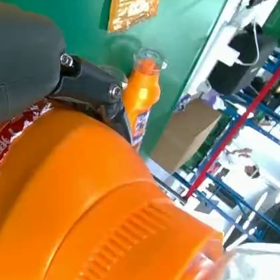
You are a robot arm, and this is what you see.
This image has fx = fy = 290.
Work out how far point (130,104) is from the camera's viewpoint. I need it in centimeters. ~51.5 centimeters
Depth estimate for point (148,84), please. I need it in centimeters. ~50.4 centimeters
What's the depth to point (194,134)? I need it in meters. ~0.885 meters
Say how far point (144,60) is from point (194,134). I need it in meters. ~0.439 meters
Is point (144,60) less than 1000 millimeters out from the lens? yes
